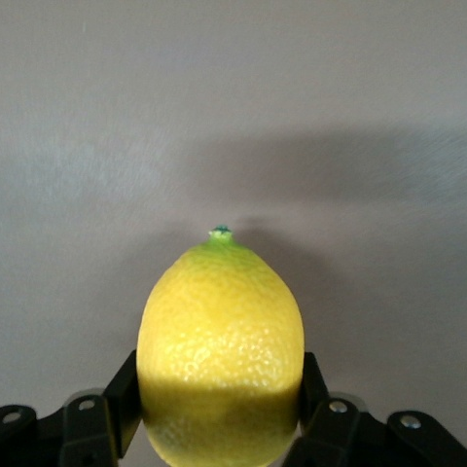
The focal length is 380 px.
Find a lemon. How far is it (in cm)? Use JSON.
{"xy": [220, 341], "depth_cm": 11.9}
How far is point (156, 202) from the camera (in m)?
0.178
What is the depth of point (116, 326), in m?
0.189
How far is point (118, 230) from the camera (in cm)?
18.0
